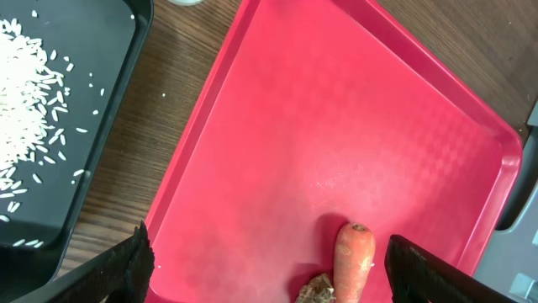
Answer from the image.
Is the gripper currently to the right of the black tray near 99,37, so that it must move left? Answer: Yep
so is the carrot near 356,240 left of the tool tip or what Answer: Nope
Up or down in my own frame, to aim at the black tray? Tell me briefly. Answer: That's a move up.
gripper pushed 6 in where it points... still short of the black tray? Answer: Nope
